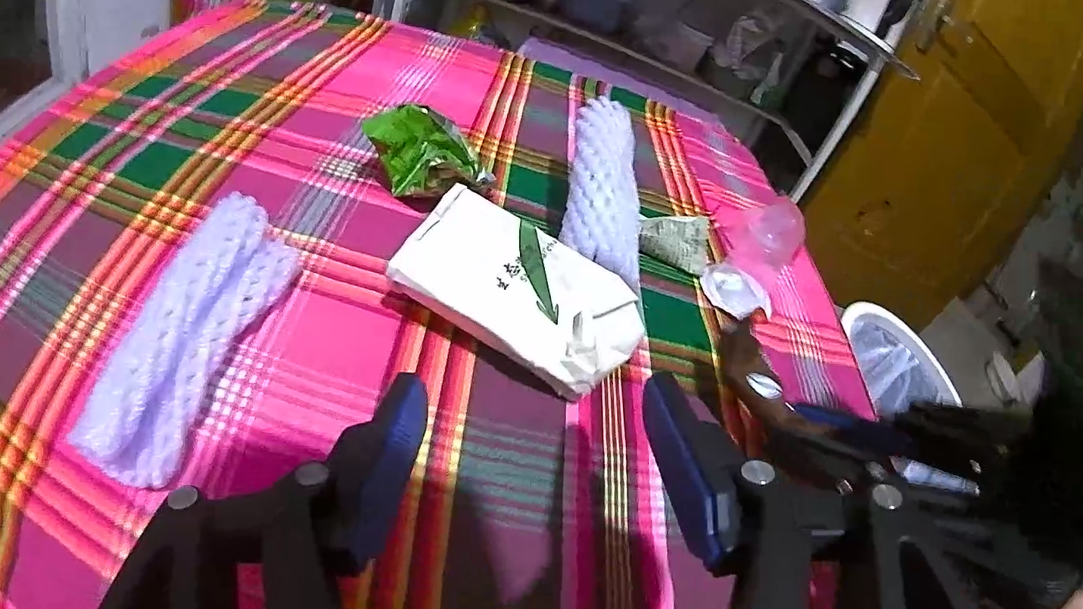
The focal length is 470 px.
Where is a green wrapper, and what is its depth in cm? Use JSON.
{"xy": [418, 151], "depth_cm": 22.3}
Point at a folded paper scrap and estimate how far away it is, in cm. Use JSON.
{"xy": [676, 237], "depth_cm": 25.2}
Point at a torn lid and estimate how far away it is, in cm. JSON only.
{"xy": [729, 287], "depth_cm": 25.5}
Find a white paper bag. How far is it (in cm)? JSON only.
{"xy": [512, 287], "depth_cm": 16.2}
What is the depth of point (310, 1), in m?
0.896
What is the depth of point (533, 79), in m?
0.391
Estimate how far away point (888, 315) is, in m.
0.372
